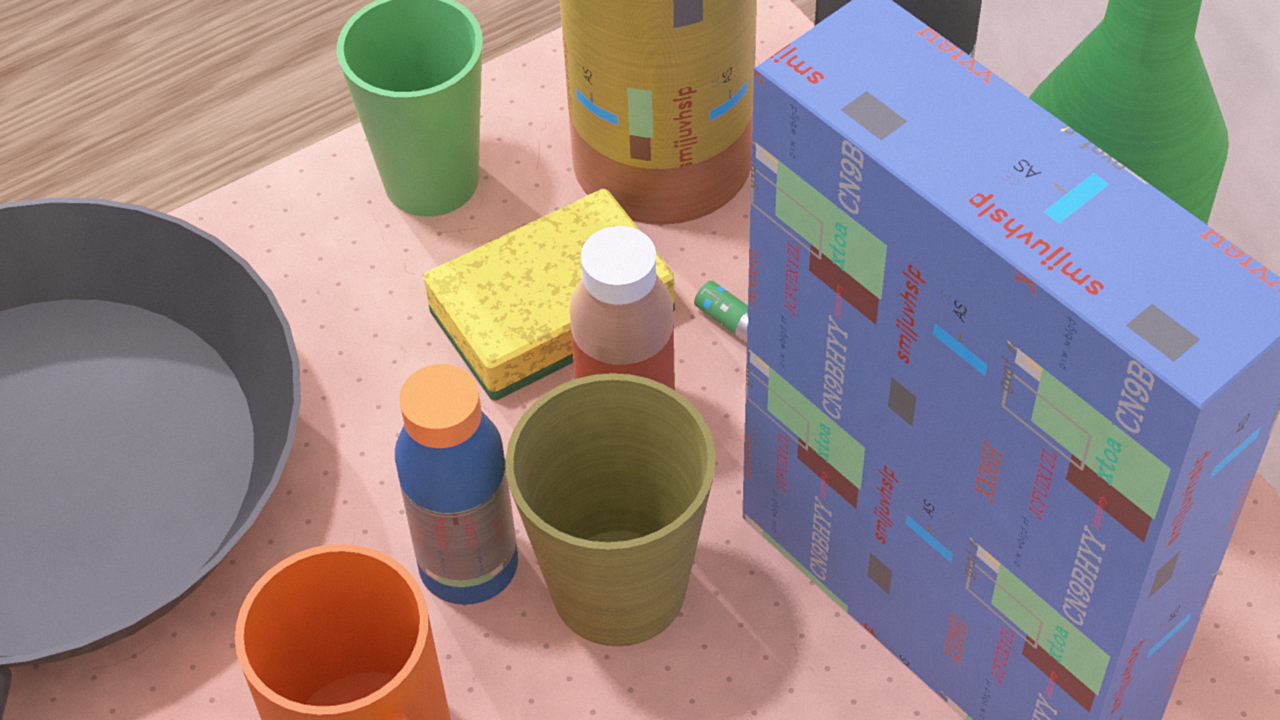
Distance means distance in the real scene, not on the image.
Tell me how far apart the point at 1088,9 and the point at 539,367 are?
439 millimetres

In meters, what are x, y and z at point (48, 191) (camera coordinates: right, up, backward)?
(-0.619, 0.176, -2.216)

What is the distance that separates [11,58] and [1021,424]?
6.147 ft

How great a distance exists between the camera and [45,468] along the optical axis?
926 mm

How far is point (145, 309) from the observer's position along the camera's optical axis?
977 millimetres

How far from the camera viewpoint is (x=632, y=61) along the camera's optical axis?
918mm

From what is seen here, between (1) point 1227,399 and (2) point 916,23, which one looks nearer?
(1) point 1227,399

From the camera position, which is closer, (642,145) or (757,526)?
(757,526)

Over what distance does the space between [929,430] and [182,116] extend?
5.498 ft

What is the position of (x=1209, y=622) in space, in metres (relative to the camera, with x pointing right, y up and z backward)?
(0.234, -0.108, -0.871)

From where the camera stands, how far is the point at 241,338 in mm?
946

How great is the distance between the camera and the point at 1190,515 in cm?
66.9

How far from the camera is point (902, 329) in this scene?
2.320ft

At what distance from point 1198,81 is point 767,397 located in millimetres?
199

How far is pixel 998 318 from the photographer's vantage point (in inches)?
25.87

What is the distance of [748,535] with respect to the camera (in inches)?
35.49

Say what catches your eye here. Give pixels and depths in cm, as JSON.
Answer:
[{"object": "bottle", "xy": [455, 487], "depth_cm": 81.5}, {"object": "sponge", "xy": [522, 295], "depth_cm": 94.6}]

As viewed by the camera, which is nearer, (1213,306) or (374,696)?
(1213,306)
